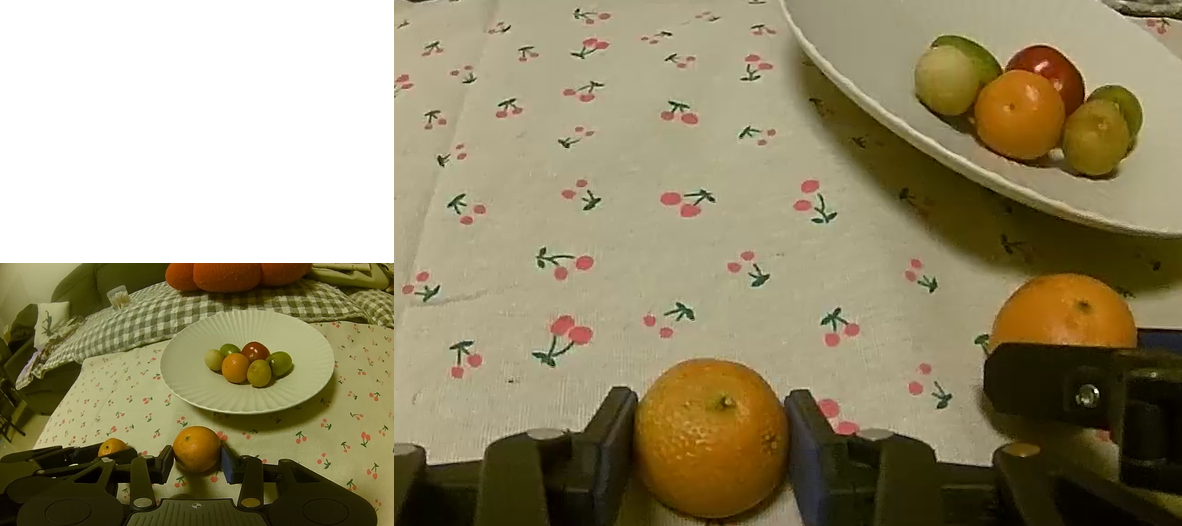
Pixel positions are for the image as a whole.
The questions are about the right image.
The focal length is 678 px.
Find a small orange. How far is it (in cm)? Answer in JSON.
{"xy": [712, 438], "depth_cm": 13.2}
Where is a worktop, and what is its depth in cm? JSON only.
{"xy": [448, 225], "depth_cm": 20.4}
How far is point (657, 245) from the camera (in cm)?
20.6
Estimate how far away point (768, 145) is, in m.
0.235
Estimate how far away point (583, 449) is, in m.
0.111
